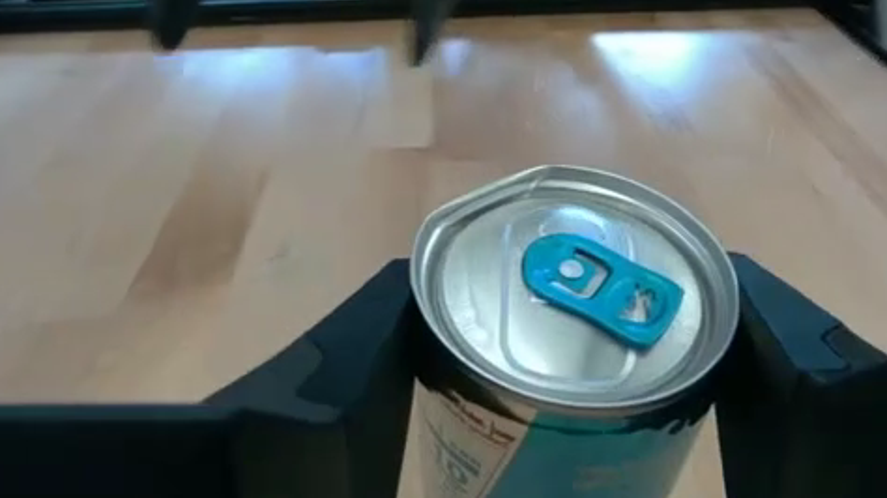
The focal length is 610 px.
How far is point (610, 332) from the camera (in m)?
0.083
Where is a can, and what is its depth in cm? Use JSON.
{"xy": [567, 403], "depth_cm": 7.7}
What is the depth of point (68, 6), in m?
0.520
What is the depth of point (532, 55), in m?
0.457
